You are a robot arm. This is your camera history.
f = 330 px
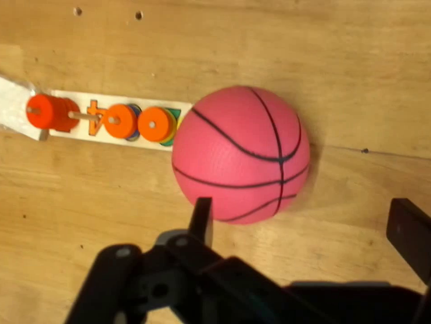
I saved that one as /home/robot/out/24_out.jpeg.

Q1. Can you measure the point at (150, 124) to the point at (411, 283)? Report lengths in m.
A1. Approximately 0.306 metres.

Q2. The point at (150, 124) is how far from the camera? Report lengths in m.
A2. Approximately 0.348 metres.

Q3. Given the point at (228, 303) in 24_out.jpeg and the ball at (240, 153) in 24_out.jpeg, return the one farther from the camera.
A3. The ball at (240, 153) in 24_out.jpeg.

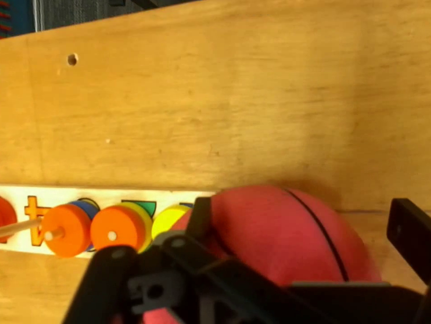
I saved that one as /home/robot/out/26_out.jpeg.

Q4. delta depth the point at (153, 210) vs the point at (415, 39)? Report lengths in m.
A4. Approximately 0.056 metres.

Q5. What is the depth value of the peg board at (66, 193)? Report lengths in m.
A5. Approximately 0.260 metres.

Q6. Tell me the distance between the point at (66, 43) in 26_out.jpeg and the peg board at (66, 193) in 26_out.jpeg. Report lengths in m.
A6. Approximately 0.114 metres.

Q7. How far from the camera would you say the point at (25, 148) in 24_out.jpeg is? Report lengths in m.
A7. Approximately 0.443 metres.

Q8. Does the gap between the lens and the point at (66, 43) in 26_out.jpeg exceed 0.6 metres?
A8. No.

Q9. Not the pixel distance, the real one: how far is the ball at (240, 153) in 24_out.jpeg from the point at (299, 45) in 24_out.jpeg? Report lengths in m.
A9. Approximately 0.150 metres.

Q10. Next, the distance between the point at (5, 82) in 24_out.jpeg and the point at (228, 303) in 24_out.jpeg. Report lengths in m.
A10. Approximately 0.438 metres.

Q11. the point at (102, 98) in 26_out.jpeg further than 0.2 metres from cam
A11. Yes.

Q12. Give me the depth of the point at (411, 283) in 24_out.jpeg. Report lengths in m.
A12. Approximately 0.309 metres.

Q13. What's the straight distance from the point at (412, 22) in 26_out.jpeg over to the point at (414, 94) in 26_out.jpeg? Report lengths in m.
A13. Approximately 0.040 metres.

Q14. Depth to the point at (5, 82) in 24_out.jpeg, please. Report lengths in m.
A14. Approximately 0.417 metres.

